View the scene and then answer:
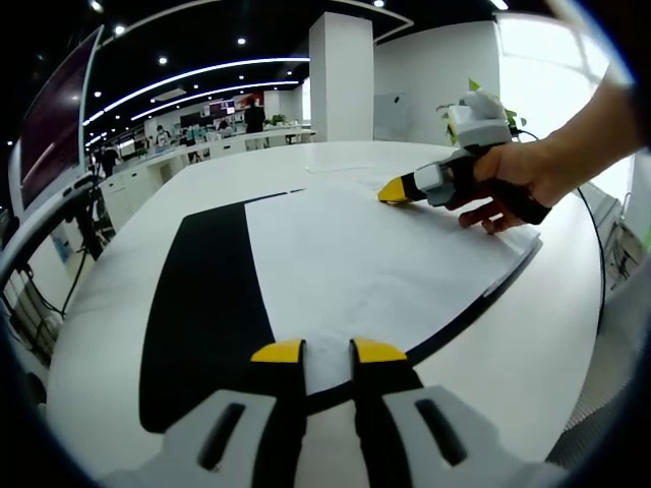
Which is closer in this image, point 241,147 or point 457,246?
point 457,246

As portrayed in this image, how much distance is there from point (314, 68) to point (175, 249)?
10.625 ft

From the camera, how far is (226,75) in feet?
13.367

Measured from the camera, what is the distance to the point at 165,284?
165 millimetres

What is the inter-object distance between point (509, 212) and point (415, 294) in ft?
0.524

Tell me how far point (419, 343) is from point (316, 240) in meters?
0.139

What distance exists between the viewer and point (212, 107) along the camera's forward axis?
3515 mm

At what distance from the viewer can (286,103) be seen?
574.2 centimetres

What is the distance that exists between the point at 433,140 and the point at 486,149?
2943 millimetres

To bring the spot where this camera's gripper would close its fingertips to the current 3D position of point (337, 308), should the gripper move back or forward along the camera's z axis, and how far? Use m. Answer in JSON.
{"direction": "forward", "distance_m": 0.029}

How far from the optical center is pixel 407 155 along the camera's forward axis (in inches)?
28.33

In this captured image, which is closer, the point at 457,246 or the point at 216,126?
the point at 457,246

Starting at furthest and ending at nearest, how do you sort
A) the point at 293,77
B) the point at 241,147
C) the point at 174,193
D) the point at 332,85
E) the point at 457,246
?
the point at 293,77 → the point at 332,85 → the point at 241,147 → the point at 174,193 → the point at 457,246

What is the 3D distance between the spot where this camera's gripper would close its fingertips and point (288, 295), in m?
0.056

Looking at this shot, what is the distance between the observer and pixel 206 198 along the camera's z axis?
0.363m

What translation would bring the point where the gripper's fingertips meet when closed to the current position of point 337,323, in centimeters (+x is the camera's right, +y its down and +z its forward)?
(0.3, -0.6, 1.8)

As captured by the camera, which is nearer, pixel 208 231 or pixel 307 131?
pixel 208 231

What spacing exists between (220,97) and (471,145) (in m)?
7.396

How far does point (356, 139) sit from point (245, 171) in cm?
261.8

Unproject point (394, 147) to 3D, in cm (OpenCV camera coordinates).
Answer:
(30.2, -43.6, 87.4)

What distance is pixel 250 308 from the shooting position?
5.80 inches

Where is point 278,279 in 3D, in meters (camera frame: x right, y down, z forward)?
(-0.041, 0.029, 0.173)

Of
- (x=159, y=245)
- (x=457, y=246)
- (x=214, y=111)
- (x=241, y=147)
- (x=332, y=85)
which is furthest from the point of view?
(x=214, y=111)

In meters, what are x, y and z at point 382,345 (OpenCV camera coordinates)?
(0.029, 0.053, 0.101)

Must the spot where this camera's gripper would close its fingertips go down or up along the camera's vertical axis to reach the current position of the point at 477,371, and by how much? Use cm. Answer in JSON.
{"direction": "down", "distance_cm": 2.3}

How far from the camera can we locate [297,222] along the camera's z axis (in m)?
0.253

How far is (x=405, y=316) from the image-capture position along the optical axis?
133mm
